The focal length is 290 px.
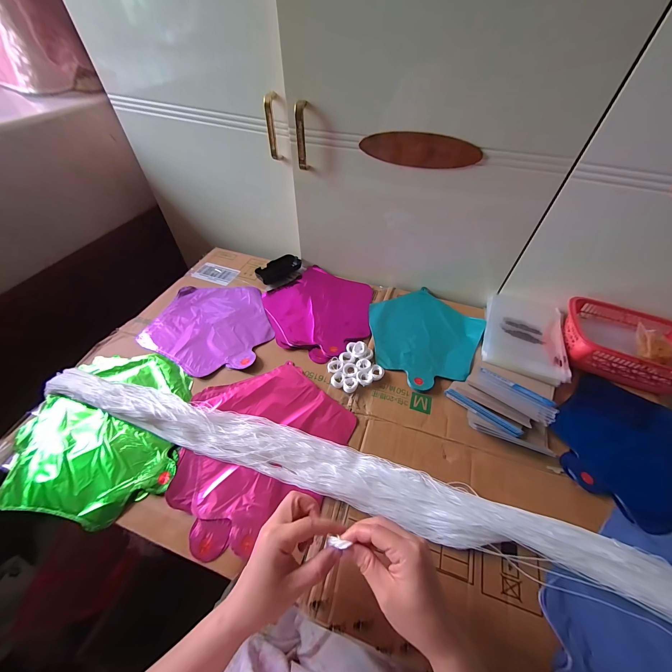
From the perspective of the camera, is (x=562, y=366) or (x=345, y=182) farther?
(x=345, y=182)

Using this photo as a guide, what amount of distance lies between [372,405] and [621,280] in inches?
25.71

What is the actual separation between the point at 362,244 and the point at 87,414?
64.2 centimetres

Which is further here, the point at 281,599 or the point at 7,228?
the point at 7,228

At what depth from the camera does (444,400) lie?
0.488 metres

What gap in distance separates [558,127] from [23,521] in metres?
1.766

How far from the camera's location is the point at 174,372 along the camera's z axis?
51.1cm

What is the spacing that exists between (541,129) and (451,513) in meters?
0.681

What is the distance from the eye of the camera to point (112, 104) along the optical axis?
0.692 meters

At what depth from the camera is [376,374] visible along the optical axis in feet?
1.654

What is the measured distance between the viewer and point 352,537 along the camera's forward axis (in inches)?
10.87

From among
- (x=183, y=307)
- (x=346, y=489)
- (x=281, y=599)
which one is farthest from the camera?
(x=183, y=307)

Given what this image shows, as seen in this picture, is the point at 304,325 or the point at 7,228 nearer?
the point at 304,325

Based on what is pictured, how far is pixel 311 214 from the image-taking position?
66.2 cm

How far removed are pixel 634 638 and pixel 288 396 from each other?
49.7 cm

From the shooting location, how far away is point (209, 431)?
41.9 cm

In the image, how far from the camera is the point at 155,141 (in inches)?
30.71

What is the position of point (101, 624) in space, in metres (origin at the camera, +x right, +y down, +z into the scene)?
(-0.535, 0.659, 0.654)

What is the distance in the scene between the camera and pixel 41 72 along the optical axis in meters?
0.786

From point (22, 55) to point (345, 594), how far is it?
1406mm

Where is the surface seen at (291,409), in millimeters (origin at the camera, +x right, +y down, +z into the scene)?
(-71, 119, 464)

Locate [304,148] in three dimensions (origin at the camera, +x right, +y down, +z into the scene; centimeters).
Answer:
(-5.7, -33.6, 51.4)

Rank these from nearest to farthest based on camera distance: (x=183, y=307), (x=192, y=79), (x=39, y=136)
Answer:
1. (x=183, y=307)
2. (x=39, y=136)
3. (x=192, y=79)
